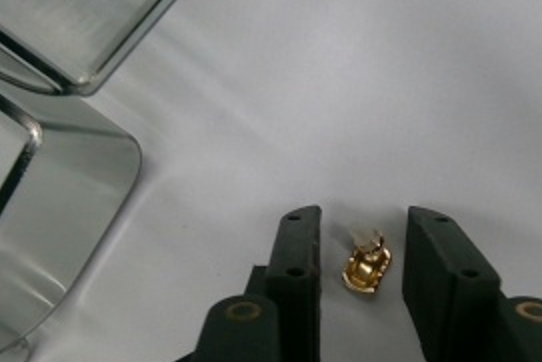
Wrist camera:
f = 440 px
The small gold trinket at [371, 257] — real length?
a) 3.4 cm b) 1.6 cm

b

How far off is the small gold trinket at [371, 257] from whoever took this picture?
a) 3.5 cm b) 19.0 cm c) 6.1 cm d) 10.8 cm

d

